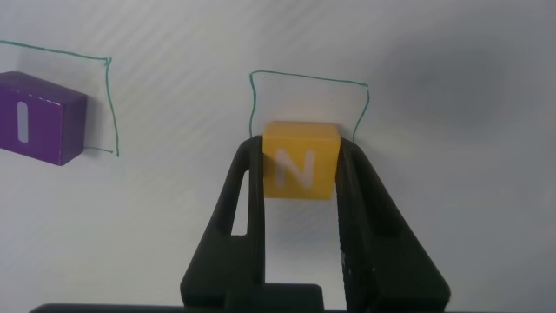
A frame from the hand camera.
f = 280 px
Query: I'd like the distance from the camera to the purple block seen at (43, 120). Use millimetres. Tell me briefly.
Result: About 109 millimeters from the camera.
